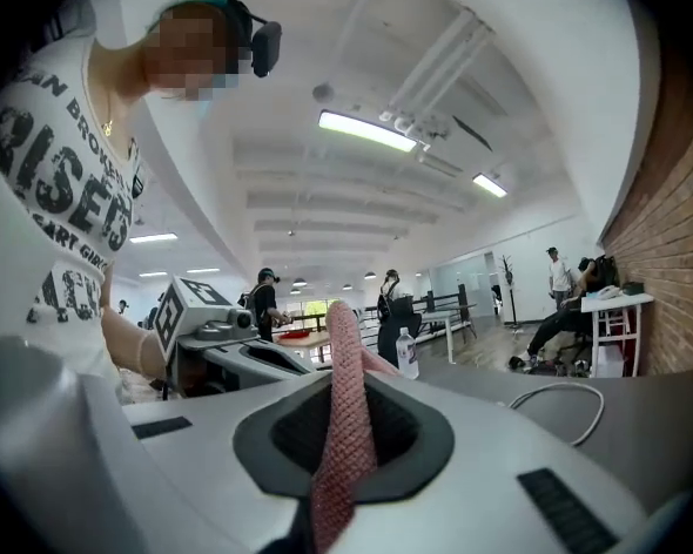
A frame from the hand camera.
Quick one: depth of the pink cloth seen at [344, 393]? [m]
Its depth is about 0.08m.
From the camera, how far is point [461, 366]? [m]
Estimated at 0.61m.
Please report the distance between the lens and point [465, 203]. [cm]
It's roughly 422cm from the lens.
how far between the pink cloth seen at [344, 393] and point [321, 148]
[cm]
My estimate is 311cm.
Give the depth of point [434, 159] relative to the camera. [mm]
About 2096mm from the camera.
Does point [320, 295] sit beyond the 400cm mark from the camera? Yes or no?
yes
